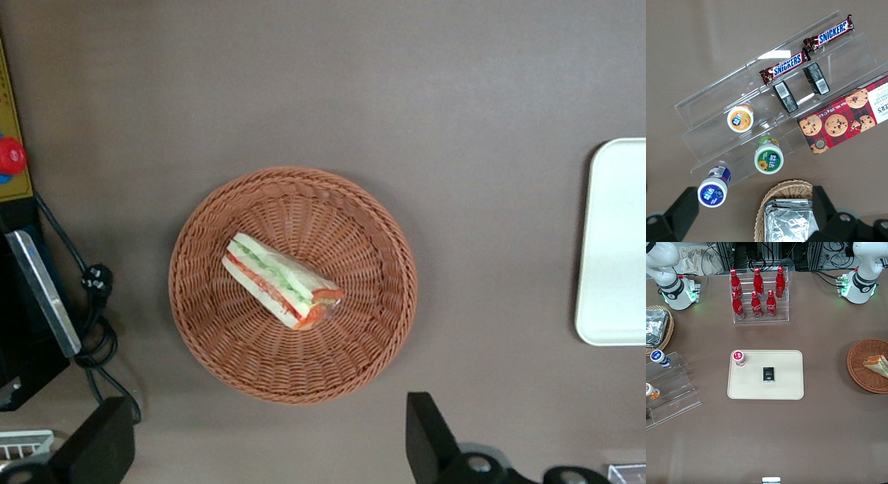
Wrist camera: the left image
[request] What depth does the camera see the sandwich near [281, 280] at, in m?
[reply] Around 0.507 meters
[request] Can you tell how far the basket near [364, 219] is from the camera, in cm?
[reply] Around 56.1 centimeters
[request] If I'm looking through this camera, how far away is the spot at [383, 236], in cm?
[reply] Around 54.9 centimeters
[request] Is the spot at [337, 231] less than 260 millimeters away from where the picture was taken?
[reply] No
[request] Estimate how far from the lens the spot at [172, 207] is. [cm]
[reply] Around 59.9 centimeters
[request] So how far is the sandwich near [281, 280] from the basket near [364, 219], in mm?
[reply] Around 129 millimeters
